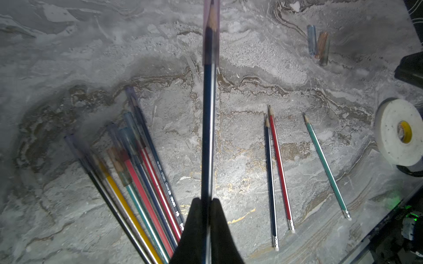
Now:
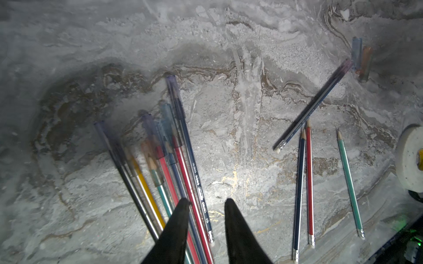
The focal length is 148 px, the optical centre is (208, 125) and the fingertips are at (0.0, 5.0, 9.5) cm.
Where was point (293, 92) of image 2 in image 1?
[251, 85]
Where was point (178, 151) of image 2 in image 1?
[142, 153]
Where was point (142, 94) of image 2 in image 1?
[106, 107]
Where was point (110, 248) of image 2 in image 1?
[88, 246]
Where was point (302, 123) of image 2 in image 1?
[265, 113]
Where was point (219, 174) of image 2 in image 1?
[186, 169]
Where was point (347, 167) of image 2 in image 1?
[319, 149]
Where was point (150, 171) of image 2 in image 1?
[118, 173]
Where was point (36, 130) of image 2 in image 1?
[17, 149]
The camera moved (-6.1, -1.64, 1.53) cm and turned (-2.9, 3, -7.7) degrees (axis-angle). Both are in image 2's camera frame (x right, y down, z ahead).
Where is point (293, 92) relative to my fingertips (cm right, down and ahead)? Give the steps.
Same point in image 1: (251, 85)
Lens distortion: small
Without the rotation = (251, 85) rotated by (2.9, -3, 7.7) degrees = (249, 83)
Disparity in x = 249 - 293 = -44 px
Pixels from centre = 249 - 208 = 41 px
Depth = (focal length · move right - pixels from centre · move ahead) / disparity = (148 · (-6.1) - 41 · 1.53) / (-44) = (-902.8 - 62.73) / (-44) = -965.53 / (-44) = 21.9 cm
Right of the camera ≈ 12.6 cm
Down from the camera ≈ -4.6 cm
From the fingertips = (right, down, depth) - fingertips = (12.6, -4.6, 21.9) - (0.0, 5.0, 9.5) = (12.6, -9.6, 12.4) cm
Is that point where the fingertips would close? no
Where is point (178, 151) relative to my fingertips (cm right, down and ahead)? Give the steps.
Same point in image 1: (142, 153)
Lens distortion: small
Without the rotation = (142, 153) rotated by (2.9, -3, 7.7) degrees = (130, 136)
Disparity in x = 130 - 178 = -48 px
Pixels from centre = 130 - 208 = -78 px
Depth = (focal length · move right - pixels from centre · move ahead) / disparity = (148 · (-6.1) - (-78) · 1.53) / (-48) = (-902.8 - (-119.34)) / (-48) = -783.46 / (-48) = 16.3 cm
Right of the camera ≈ -3.3 cm
Down from the camera ≈ 2.7 cm
From the fingertips = (right, down, depth) - fingertips = (-3.3, 2.7, 16.3) - (0.0, 5.0, 9.5) = (-3.3, -2.3, 6.8) cm
Is that point where the fingertips would close? no
